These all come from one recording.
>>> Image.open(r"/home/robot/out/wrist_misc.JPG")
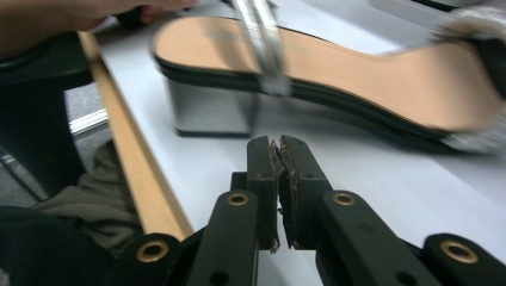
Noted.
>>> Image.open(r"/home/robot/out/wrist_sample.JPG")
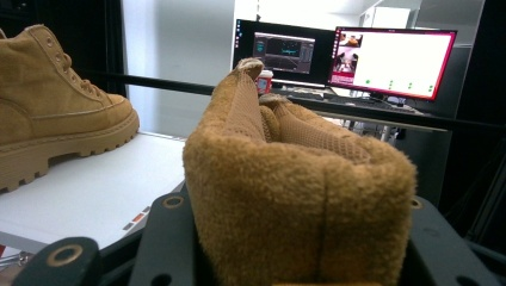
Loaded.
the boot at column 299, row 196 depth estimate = 0.054 meters
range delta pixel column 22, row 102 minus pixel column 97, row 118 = -0.092 meters
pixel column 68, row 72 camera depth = 0.279 meters
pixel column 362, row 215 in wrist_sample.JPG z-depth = 0.053 meters
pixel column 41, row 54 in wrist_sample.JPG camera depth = 0.241 meters
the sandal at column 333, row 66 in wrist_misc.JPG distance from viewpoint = 0.137 meters
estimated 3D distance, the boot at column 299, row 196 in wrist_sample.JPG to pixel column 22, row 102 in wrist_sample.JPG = 0.289 meters
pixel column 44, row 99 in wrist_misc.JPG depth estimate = 0.305 meters
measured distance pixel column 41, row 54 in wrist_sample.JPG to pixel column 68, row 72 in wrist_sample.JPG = 0.038 meters
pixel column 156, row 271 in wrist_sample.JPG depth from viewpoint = 0.059 meters
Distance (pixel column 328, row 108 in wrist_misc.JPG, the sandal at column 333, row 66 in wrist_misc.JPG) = 0.036 meters
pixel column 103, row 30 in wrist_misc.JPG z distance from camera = 0.276 meters
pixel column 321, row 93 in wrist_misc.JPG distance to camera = 0.128 meters
